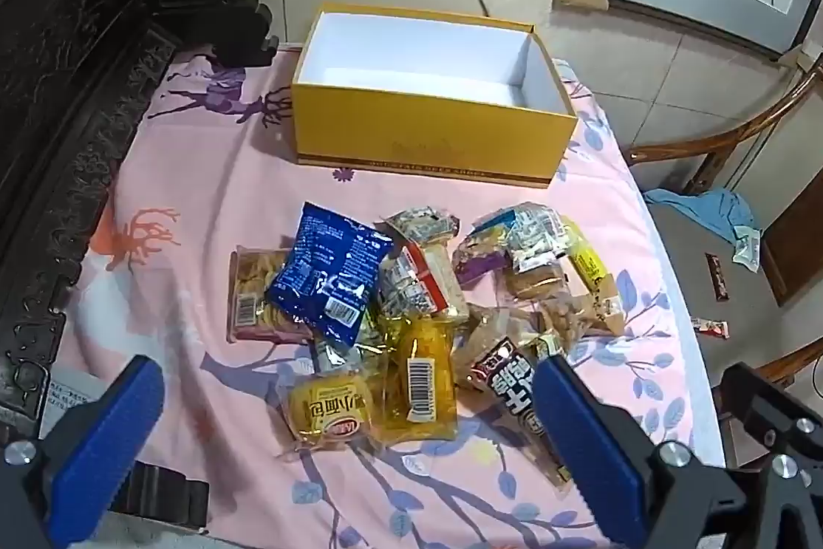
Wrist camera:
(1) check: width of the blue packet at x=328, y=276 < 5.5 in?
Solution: yes
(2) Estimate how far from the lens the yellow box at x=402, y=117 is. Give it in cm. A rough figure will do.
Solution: approximately 49 cm
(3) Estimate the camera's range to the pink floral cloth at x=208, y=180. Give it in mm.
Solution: approximately 551 mm
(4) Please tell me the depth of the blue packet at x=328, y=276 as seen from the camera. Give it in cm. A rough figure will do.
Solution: approximately 41 cm
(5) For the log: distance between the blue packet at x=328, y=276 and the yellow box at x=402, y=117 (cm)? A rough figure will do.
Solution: approximately 20 cm
